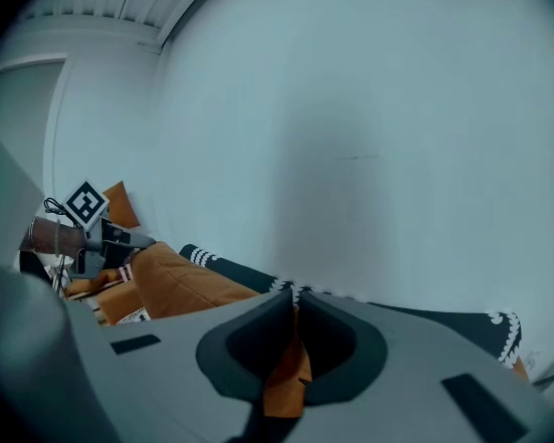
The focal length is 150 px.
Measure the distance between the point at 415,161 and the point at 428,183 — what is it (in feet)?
0.18

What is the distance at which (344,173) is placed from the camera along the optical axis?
32.7 cm

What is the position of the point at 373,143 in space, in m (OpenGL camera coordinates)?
(0.210, 0.173, -0.271)

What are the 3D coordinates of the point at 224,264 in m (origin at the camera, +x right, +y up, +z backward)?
(-0.247, -0.204, -0.696)

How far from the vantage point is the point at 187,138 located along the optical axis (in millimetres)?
736

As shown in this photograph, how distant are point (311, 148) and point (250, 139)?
22.5 centimetres

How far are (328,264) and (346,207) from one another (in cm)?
17.3

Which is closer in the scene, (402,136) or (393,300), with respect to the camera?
(402,136)

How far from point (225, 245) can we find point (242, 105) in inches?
22.88

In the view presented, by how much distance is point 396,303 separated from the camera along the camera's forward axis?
312mm

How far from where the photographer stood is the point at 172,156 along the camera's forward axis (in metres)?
0.90

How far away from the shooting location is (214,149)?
59.7 cm

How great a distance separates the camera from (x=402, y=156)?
0.794ft

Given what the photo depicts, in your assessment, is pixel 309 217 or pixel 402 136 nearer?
pixel 402 136

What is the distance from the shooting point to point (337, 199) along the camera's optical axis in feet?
1.16

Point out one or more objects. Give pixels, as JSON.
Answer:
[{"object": "cushion fabric", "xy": [289, 374]}]

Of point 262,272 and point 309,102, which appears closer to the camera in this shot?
point 309,102

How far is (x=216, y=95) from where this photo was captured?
0.54m
